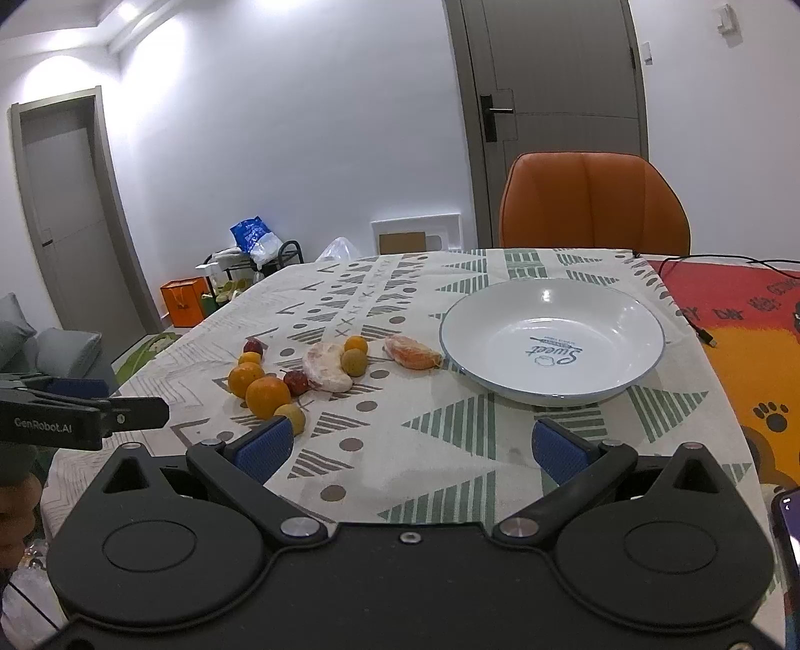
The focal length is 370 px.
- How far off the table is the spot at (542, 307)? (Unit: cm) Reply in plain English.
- Its height is 1.7cm.
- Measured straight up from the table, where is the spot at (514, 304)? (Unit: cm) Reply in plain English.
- Its height is 2.1cm.
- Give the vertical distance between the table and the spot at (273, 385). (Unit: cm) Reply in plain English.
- Its height is 2.9cm.
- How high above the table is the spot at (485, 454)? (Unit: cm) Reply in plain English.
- Its height is 0.0cm.
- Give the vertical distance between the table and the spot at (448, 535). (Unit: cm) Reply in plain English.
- It's 14.4cm up.
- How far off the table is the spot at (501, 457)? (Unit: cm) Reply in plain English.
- It's 0.0cm up.
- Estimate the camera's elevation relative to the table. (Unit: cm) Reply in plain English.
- It's 20.1cm up.
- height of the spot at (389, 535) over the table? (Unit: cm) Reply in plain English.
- Its height is 14.5cm.
